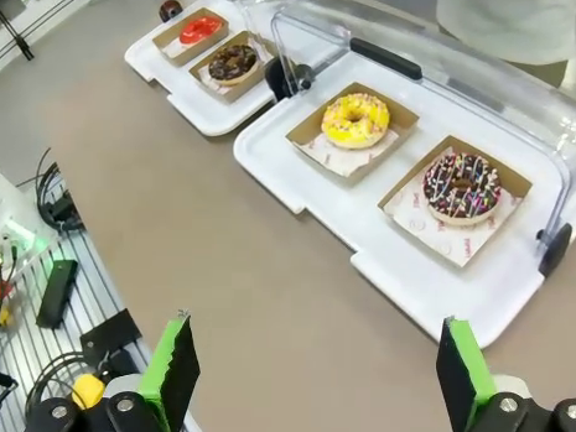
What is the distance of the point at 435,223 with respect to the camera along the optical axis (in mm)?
512

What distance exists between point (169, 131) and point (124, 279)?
283mm

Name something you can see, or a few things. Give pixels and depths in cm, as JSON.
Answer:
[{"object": "sprinkled donut", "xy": [461, 186], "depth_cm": 49.8}]

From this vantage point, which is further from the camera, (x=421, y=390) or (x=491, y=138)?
(x=491, y=138)

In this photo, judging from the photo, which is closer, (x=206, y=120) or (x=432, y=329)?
(x=432, y=329)

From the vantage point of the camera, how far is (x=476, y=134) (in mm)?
565

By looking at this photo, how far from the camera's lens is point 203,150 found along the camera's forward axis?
708 mm

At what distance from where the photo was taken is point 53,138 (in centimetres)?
88.1

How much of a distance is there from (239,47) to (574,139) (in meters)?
0.604

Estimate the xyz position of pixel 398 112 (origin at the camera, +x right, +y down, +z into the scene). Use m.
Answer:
(0.153, -0.144, 0.598)

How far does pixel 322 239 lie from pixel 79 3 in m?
4.153

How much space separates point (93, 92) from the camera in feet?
3.045

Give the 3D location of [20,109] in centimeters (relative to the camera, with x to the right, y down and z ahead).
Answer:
(-199.5, -77.4, 286.7)

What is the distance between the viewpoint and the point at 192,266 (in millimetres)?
592

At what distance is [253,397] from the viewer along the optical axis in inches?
18.60

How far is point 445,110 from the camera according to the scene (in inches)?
23.63

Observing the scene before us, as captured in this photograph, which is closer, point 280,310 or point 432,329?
point 432,329

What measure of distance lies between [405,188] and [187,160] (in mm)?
356
